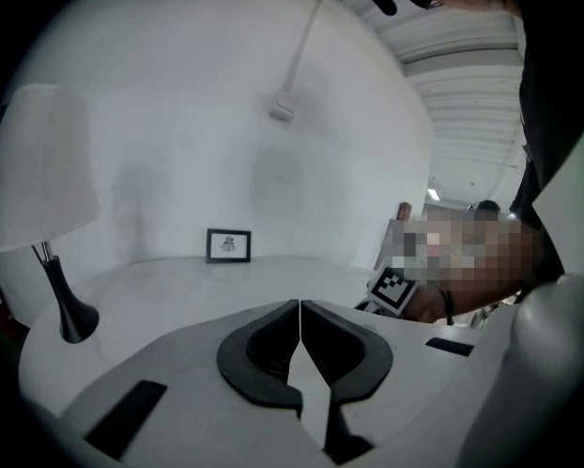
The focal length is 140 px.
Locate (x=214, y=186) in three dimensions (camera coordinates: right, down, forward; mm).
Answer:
(-231, -140, 383)

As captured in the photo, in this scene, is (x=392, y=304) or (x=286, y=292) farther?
(x=286, y=292)

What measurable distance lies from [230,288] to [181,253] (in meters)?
0.226

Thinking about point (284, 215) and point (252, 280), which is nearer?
point (252, 280)

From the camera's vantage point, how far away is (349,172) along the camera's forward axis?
558 millimetres

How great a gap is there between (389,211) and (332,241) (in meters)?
0.513

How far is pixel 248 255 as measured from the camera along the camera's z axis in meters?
0.490

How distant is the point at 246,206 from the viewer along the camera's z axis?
452 millimetres

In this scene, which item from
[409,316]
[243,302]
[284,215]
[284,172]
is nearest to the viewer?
[409,316]

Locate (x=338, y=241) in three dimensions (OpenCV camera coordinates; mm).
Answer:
(226, 39, 668)

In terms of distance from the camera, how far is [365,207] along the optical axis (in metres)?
0.683

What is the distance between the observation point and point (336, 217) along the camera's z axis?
23.96 inches

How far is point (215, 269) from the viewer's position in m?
0.404

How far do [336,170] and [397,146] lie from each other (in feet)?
1.866

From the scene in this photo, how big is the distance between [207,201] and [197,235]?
4.51 inches

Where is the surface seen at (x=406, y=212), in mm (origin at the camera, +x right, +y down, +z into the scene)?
(908, -166, 937)

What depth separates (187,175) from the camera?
336 mm

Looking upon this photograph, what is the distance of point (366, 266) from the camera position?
0.898m

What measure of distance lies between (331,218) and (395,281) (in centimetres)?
43.9

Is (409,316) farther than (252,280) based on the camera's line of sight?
No

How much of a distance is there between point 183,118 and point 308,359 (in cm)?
60.8

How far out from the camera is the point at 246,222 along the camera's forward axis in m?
0.473

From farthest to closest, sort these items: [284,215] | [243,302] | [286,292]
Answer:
[284,215] → [286,292] → [243,302]
